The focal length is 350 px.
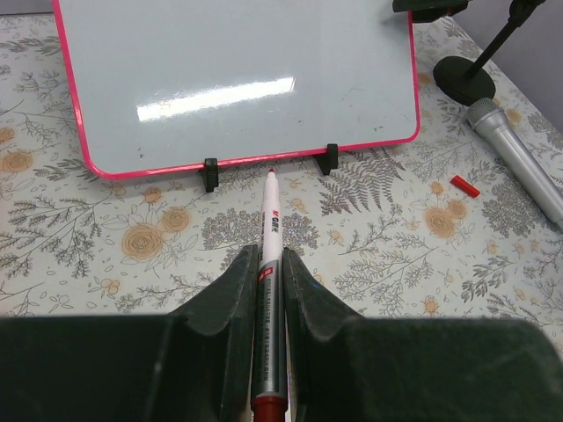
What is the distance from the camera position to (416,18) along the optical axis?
0.490 m

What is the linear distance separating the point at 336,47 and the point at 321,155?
13.2 cm

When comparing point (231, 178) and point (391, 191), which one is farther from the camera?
point (391, 191)

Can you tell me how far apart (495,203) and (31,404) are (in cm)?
57.5

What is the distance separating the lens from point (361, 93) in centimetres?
43.7

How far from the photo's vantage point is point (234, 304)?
0.084 m

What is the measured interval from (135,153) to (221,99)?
0.107 meters

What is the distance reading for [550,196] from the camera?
48.8 cm

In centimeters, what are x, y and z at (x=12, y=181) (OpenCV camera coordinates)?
(-26.7, -3.3, 34.8)

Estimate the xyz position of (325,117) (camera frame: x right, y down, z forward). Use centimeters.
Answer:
(6.1, -11.8, 42.0)

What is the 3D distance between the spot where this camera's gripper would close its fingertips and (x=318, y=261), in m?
0.243

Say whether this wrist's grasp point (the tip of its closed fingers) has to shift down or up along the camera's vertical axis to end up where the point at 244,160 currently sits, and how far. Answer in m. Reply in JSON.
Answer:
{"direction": "up", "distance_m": 0.078}

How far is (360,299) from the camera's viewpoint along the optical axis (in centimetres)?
37.4

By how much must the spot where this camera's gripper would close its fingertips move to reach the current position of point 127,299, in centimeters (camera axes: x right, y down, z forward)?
(-13.6, 6.2, 17.1)

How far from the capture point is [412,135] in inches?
18.60

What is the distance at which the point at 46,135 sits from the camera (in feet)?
1.250

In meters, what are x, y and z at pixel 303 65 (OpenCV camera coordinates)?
(0.035, -0.176, 0.407)

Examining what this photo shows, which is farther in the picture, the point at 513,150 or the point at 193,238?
the point at 513,150

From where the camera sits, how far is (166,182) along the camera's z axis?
38.7cm

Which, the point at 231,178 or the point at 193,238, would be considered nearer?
the point at 193,238

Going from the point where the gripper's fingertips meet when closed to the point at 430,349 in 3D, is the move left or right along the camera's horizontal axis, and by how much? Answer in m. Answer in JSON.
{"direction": "right", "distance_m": 0.016}

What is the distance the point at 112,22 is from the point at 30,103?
15.4 centimetres

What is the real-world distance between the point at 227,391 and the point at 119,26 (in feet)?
1.224

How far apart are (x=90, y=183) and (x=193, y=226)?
120 mm

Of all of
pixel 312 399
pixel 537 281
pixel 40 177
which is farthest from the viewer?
pixel 537 281

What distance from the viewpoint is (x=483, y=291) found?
1.364ft

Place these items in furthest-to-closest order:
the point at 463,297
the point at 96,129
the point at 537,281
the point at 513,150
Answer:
the point at 513,150, the point at 537,281, the point at 463,297, the point at 96,129
